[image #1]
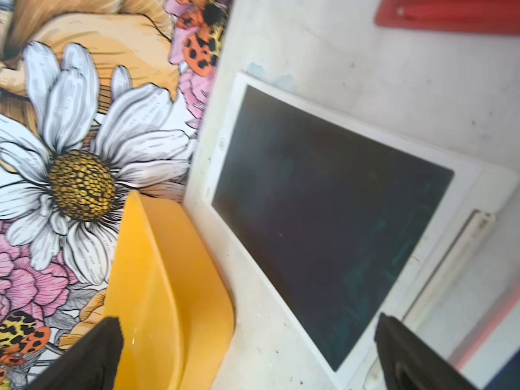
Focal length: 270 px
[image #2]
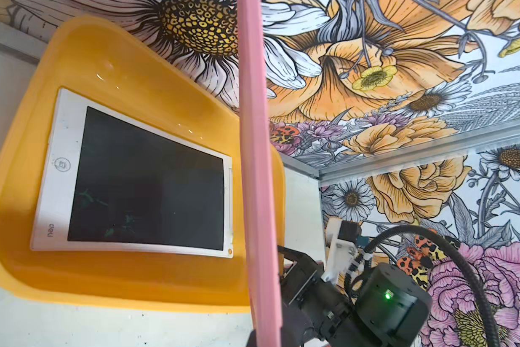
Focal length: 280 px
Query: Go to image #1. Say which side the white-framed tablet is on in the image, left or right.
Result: right
